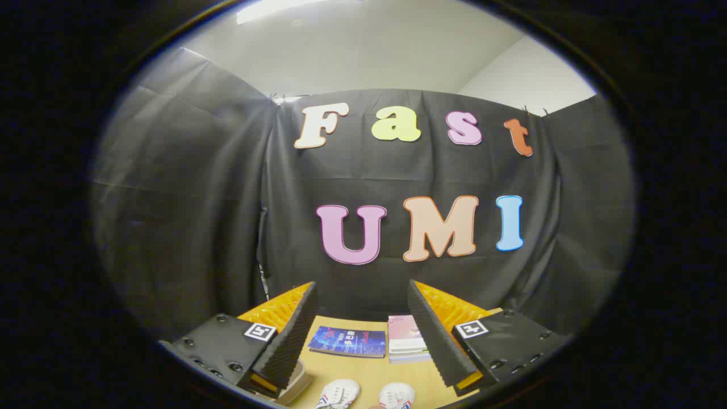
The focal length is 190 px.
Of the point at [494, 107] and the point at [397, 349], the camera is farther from the point at [494, 107].
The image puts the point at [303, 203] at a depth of 89 cm.
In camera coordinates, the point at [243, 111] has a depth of 70 cm.
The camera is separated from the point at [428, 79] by 154 cm.
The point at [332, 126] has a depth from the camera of 91 cm.
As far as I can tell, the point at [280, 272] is 85 cm from the camera.
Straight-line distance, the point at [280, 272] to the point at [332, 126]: 94 cm.
